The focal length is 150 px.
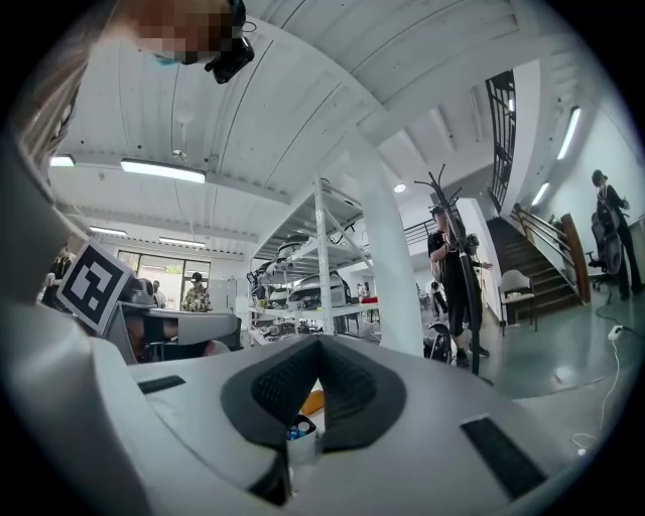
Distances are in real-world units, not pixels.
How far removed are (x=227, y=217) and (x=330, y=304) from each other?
282.2 cm

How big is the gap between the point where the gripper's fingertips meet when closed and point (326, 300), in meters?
0.648

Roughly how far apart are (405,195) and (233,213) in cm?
571.8

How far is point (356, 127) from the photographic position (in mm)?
1256

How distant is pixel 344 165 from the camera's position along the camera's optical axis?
5.051ft

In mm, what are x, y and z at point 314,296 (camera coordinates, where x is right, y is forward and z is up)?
(-56, 1048, -280)

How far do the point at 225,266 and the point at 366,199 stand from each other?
431.1 cm

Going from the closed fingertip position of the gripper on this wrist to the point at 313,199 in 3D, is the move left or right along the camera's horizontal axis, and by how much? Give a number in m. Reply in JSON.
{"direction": "left", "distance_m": 0.055}

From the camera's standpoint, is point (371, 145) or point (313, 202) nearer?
point (313, 202)

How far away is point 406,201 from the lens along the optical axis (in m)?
5.417

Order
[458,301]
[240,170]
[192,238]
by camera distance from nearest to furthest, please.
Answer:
1. [458,301]
2. [240,170]
3. [192,238]

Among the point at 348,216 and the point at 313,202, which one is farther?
the point at 348,216

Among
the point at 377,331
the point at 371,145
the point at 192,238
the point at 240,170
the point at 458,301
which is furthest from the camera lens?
the point at 192,238

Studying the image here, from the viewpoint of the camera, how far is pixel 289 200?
2.228m

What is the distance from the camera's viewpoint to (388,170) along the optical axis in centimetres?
419.0

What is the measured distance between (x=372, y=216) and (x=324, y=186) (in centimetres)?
40.3

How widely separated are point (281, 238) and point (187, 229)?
251.5cm

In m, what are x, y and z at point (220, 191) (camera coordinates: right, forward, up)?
(-1.554, 1.951, 0.986)

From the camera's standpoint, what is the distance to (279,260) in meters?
1.088

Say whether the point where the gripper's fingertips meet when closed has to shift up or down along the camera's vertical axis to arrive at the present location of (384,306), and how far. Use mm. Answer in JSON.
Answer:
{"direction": "down", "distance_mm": 261}

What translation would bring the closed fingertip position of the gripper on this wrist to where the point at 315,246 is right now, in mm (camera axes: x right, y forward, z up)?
(-32, 742, 113)

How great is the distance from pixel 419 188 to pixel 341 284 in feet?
19.198

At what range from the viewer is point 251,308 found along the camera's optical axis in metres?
1.849

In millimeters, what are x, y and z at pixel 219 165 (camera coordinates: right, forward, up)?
(-1285, 1509, 1133)

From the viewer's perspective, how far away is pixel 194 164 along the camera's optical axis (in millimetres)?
1377

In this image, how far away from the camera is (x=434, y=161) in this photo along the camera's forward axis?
4.041 m

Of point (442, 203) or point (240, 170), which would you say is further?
point (240, 170)
